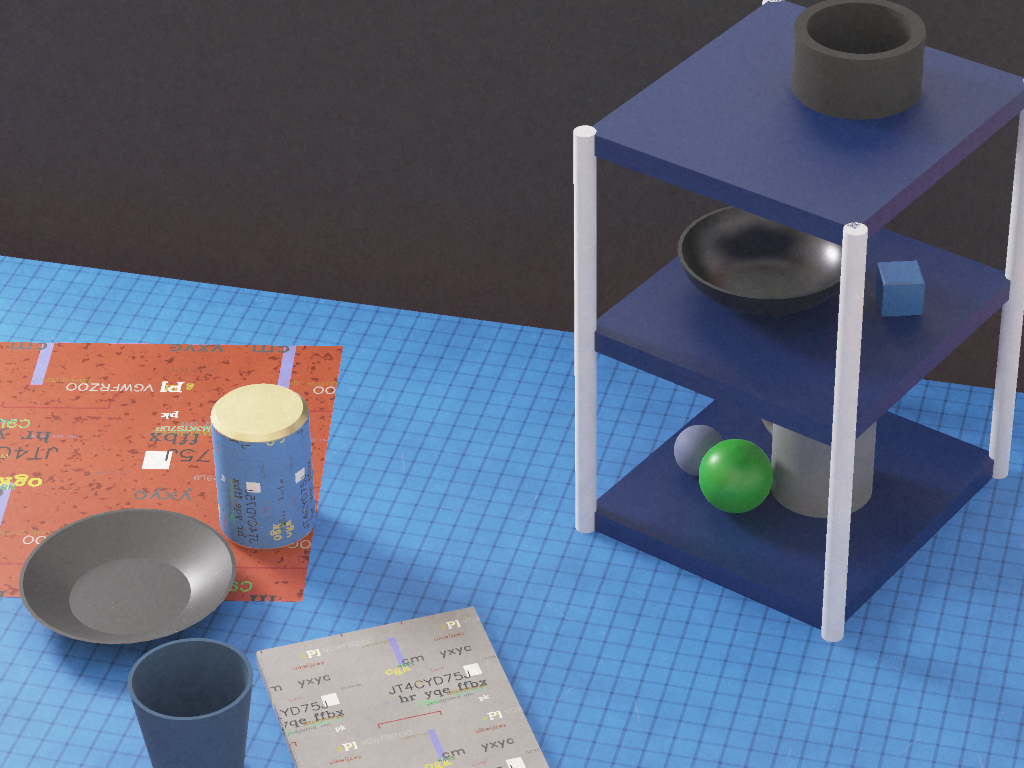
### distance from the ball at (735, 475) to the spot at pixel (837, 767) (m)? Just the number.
0.27

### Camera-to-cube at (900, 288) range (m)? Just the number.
2.26

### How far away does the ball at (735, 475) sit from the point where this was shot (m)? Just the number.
2.32

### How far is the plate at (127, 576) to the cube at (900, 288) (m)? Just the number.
0.62

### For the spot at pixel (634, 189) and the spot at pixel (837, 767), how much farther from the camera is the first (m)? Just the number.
0.47

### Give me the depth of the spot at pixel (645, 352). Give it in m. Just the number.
2.24

